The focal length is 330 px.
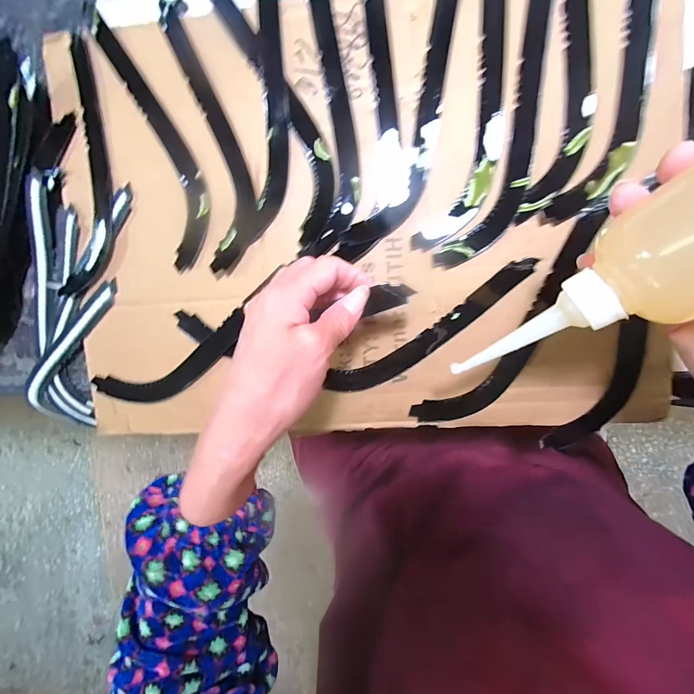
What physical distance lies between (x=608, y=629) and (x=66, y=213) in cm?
47.8

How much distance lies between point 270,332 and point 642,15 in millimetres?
332

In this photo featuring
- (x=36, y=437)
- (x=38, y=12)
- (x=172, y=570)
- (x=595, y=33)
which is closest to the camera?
(x=172, y=570)

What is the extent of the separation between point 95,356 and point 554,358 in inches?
15.60

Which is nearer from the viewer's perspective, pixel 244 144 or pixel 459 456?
pixel 244 144

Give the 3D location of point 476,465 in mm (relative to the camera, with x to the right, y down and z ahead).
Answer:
(138, 125, 357)

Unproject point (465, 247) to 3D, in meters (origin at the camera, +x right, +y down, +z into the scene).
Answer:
(0.092, -0.078, 0.255)

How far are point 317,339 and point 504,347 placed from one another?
0.107 m

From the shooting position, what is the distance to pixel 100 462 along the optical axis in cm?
129.2

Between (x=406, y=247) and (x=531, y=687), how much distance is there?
0.274 m

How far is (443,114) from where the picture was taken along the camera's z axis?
24.6 cm

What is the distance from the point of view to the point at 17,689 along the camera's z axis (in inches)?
63.22

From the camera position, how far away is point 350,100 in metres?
0.251

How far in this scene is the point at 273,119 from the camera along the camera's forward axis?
25.8 centimetres

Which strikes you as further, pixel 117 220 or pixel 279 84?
pixel 117 220

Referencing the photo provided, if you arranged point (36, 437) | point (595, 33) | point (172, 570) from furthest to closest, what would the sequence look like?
point (36, 437)
point (595, 33)
point (172, 570)

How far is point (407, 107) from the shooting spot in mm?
249

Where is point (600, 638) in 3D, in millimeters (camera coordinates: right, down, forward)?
(139, 159, 186)

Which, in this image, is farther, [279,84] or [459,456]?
[459,456]

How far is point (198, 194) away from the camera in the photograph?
0.273 m

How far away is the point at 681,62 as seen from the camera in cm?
22.1

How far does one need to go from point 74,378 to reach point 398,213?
0.330m

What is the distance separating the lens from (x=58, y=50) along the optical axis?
0.268 m
